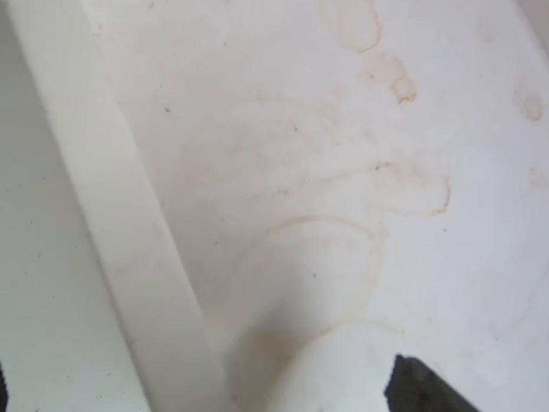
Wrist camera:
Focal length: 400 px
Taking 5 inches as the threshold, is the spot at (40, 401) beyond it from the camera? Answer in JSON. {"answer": true}
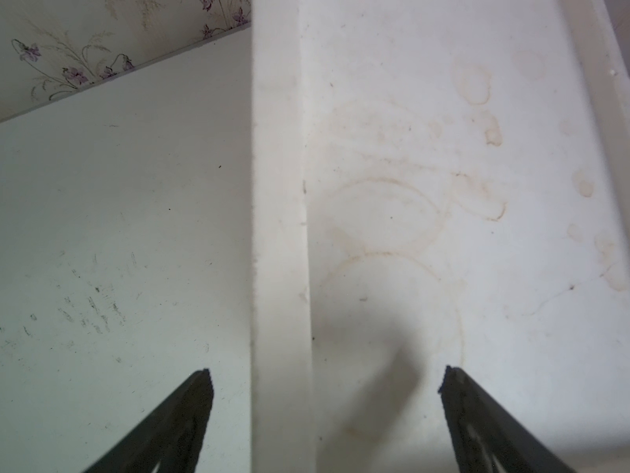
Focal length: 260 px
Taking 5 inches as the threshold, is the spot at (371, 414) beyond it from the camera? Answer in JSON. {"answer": false}
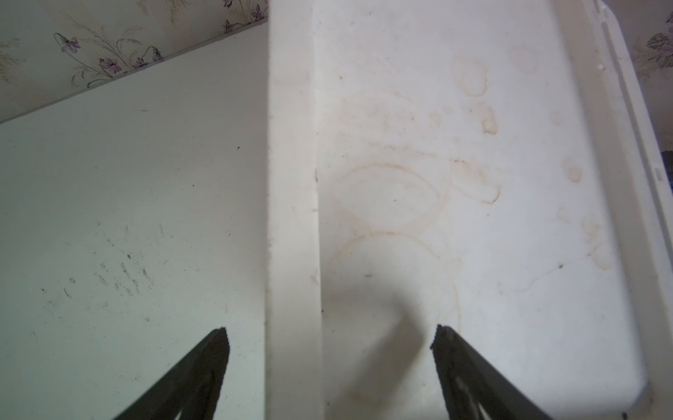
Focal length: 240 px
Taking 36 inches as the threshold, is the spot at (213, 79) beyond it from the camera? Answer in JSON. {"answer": false}
